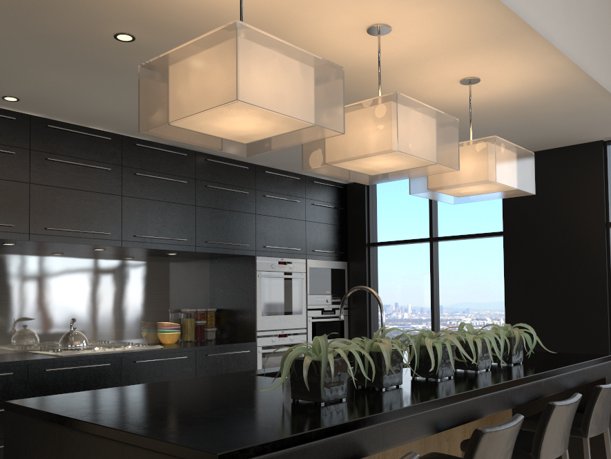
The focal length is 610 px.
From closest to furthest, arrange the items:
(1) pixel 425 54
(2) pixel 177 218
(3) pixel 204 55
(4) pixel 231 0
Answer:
(3) pixel 204 55 → (4) pixel 231 0 → (1) pixel 425 54 → (2) pixel 177 218

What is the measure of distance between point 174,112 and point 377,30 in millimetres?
1333

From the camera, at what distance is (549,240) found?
5.39 meters

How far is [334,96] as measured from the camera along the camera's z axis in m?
2.30

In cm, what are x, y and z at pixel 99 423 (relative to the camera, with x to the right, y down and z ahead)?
(-60, 56, 173)

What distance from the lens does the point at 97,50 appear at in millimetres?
3262

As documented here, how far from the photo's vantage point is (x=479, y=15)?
9.59 feet

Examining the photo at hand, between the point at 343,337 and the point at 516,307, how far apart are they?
6.40 ft

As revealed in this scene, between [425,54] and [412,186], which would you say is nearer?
[425,54]

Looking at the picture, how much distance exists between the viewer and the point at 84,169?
15.0 ft

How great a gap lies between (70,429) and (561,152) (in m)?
4.81

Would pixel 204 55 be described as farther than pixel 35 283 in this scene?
No

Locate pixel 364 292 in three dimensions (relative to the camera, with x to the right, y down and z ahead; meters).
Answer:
(0.65, 0.70, 6.67)

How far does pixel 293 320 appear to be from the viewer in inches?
240

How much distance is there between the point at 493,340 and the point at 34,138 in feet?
11.0

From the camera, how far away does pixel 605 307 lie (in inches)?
198

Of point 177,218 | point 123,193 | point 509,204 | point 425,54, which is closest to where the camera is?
point 425,54

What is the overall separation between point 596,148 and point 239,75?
4.20 m

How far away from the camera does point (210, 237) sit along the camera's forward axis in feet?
17.7

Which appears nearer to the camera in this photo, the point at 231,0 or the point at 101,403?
the point at 101,403

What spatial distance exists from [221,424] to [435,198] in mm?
2538

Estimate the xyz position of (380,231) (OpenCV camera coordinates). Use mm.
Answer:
(827, 22, 6719)

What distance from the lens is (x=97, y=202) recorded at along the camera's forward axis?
4.61 meters
